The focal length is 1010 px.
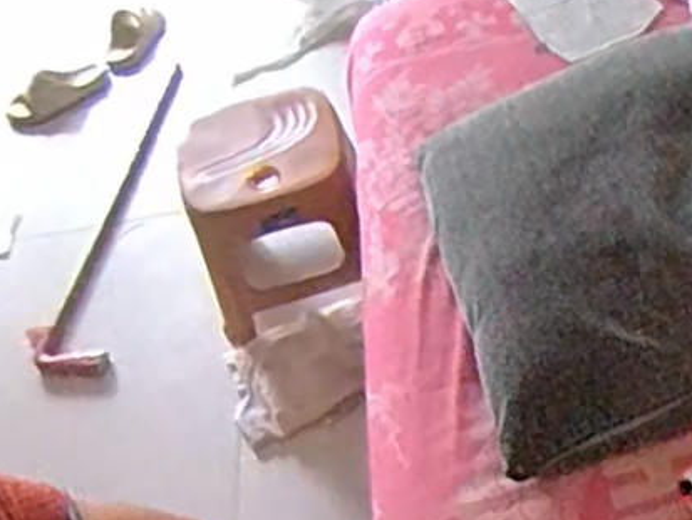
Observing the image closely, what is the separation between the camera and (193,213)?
1509 mm

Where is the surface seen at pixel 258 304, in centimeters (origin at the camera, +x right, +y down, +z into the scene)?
(-12.4, 6.5, 157.3)

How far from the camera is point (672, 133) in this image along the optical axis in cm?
104.0

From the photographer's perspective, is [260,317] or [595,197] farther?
[260,317]

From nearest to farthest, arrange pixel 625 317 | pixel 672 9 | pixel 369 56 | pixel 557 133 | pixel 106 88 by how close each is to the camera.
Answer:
pixel 625 317, pixel 557 133, pixel 672 9, pixel 369 56, pixel 106 88

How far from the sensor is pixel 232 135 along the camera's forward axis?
1.515 m

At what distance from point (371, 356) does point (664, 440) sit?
357 millimetres

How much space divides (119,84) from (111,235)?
13.74 inches

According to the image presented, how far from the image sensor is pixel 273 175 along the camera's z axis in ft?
4.952

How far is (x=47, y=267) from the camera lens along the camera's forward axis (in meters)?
1.831

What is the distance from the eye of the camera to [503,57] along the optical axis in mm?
1337

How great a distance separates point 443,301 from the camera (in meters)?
1.119

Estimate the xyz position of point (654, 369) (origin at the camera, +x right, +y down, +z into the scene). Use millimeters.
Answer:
(291, 106, 935)

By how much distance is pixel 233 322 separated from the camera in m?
1.605

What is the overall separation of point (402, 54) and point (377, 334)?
0.424 metres

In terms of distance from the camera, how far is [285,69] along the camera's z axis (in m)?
1.957

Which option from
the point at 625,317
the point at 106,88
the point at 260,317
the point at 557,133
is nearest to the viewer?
the point at 625,317

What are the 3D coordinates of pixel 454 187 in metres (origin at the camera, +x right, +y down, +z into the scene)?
(0.123, -0.082, 1.144)

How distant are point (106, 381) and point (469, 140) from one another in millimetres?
800

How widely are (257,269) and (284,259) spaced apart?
1.73 inches

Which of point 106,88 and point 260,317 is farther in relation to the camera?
point 106,88

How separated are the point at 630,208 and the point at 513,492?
30.4 centimetres

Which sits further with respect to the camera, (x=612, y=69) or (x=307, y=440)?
(x=307, y=440)
